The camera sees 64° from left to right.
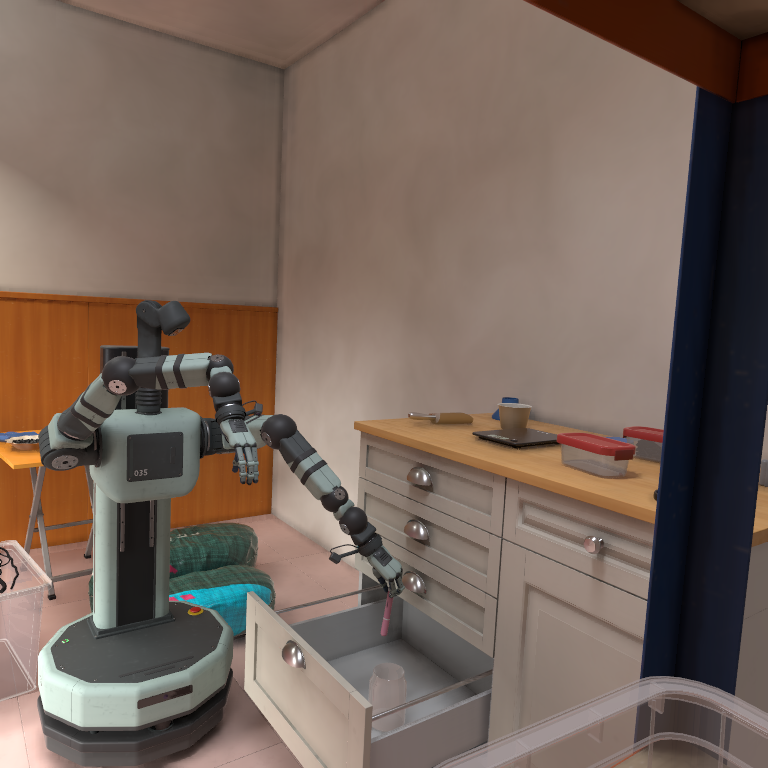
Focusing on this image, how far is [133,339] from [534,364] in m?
2.14

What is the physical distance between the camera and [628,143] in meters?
1.76

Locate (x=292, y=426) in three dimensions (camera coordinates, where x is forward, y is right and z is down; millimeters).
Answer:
(1567, -232, 108)

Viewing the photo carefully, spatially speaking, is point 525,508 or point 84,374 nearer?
point 525,508

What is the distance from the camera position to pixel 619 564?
1.15 metres

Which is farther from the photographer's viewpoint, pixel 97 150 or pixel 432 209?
pixel 97 150

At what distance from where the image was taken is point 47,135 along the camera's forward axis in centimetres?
290.5

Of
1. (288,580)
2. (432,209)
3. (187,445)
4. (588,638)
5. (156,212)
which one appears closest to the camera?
(588,638)

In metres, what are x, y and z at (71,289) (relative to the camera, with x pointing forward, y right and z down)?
(3.034, -1.532, -0.463)

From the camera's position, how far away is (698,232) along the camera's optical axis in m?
0.35

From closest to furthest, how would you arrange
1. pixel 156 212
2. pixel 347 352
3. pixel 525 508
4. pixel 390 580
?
pixel 525 508 → pixel 390 580 → pixel 347 352 → pixel 156 212

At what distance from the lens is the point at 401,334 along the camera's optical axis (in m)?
2.66

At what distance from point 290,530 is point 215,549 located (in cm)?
95.5

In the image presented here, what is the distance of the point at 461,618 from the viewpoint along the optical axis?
152.1 centimetres

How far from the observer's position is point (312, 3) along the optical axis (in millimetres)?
2777

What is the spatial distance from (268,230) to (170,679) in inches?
101.48

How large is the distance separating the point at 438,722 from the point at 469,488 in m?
0.53

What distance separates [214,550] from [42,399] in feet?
3.98

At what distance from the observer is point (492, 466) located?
1.39 m

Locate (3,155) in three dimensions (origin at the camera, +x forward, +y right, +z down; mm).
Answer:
(2815, -1731, -1039)

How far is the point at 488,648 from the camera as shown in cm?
143.4

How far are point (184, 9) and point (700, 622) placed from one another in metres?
3.34

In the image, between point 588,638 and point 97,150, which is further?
point 97,150
